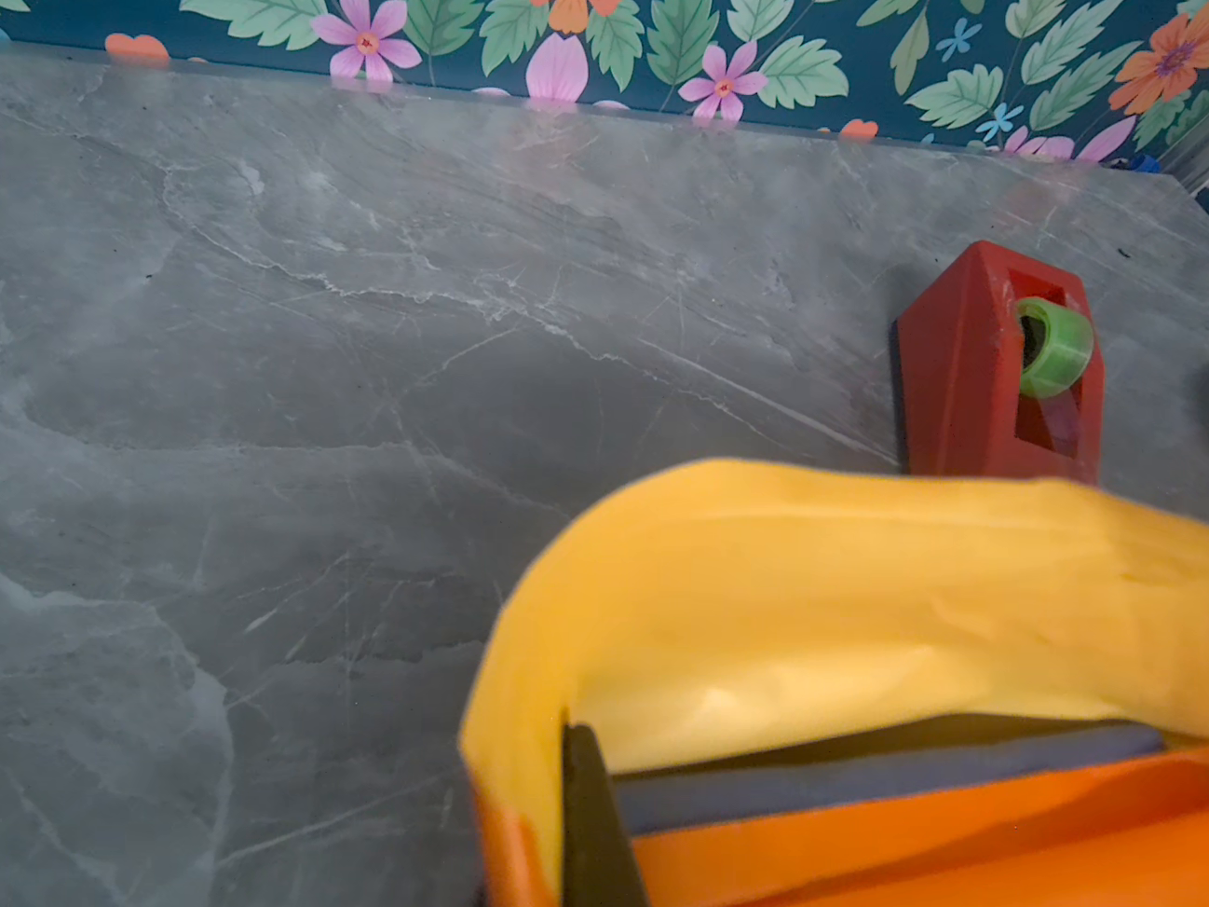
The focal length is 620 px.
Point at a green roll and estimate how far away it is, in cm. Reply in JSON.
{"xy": [1058, 333], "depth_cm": 27.1}
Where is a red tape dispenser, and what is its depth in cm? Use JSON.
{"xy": [1002, 364], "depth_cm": 27.5}
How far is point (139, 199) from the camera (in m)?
0.300
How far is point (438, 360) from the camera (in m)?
0.289
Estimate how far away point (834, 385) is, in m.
0.334
